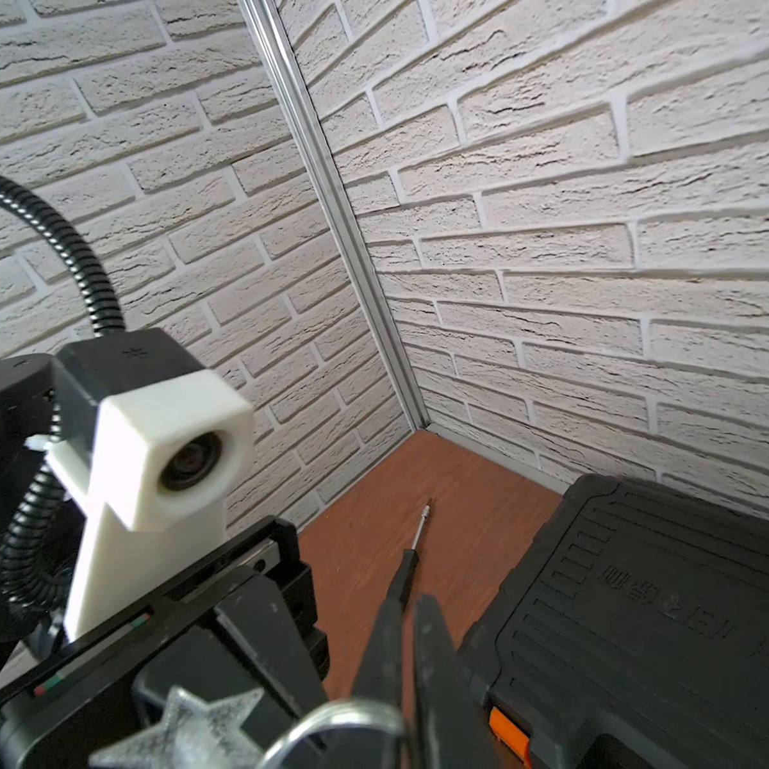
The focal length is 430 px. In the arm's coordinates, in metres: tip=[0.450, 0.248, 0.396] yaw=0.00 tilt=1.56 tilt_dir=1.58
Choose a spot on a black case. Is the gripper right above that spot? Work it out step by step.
Black case: at (749, 633)
Where the gripper would land: below the image
Error right in the image: about 0.165 m
Error up in the image: about 0.153 m
Image right, in the arm's axes = (cos(yaw), sin(yaw)) = (cos(0.00), sin(0.00)) = (1.000, 0.000)
Image up, in the arm's axes = (-sin(yaw), cos(yaw)) = (0.000, 1.000)
Move = error right * image right + error up * image up = 0.165 * (1.000, 0.000) + 0.153 * (0.000, 1.000) = (0.165, 0.153) m
Goal = tip + move = (0.450, 0.248) + (0.165, 0.153) = (0.615, 0.401) m
Length of the move = sqrt(0.165^2 + 0.153^2) = 0.225 m
Lined up (within 0.02 m)? 0.225 >= 0.02, so no
